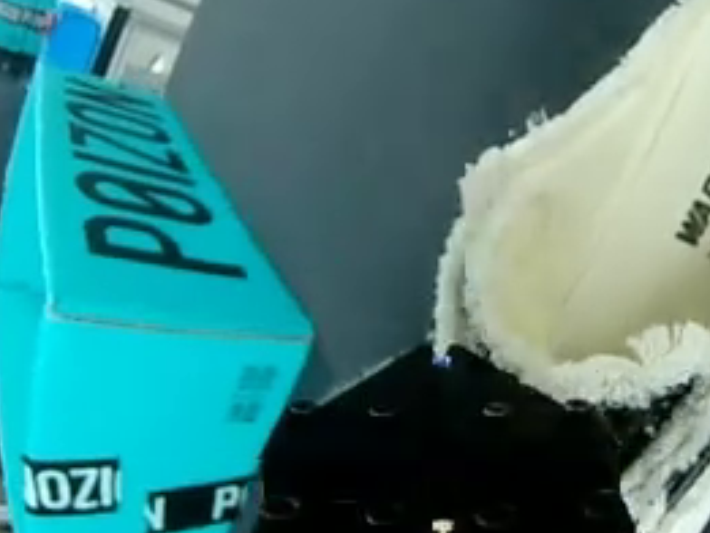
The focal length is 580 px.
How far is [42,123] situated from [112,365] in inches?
8.98

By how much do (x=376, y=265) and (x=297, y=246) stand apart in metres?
0.077

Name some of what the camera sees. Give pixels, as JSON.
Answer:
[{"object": "cream insole", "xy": [681, 194]}]

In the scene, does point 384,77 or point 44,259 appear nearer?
point 44,259

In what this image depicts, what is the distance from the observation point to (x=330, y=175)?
0.346m

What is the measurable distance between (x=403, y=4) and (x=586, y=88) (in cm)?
14.4

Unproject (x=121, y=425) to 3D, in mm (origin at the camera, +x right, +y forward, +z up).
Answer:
(-130, 295, -92)

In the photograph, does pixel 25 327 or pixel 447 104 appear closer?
pixel 447 104

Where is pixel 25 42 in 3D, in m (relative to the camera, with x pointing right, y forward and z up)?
(-1.065, 1.496, 0.631)

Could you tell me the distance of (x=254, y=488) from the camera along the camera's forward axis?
1.261 feet

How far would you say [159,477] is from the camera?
13.07 inches

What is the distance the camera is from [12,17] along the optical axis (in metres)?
1.436

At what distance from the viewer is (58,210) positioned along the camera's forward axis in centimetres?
30.4

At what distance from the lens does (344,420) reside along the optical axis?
0.092 metres

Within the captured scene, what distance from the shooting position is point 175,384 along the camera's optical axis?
298 mm

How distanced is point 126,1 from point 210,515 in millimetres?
1141

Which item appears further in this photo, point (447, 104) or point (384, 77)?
point (384, 77)

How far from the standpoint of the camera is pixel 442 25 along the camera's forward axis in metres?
0.286
